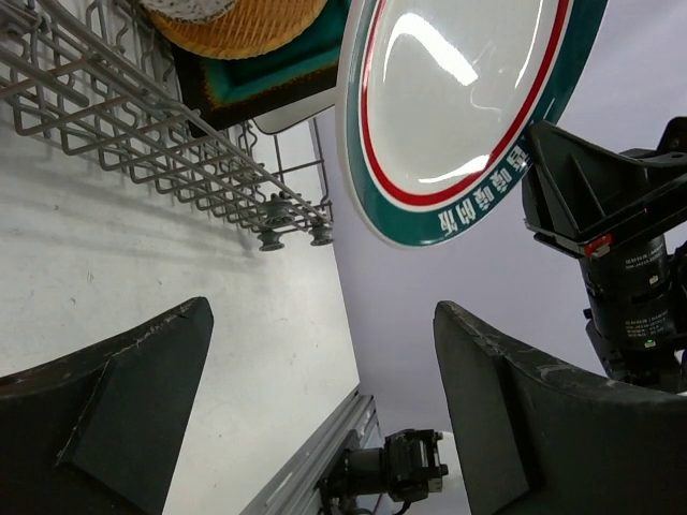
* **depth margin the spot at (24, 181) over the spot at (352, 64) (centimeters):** 8.1
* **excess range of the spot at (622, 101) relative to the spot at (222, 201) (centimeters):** 40.2
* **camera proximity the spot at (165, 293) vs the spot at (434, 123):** spot at (434, 123)
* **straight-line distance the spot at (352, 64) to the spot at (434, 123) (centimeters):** 9.5
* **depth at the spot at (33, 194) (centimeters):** 23.1
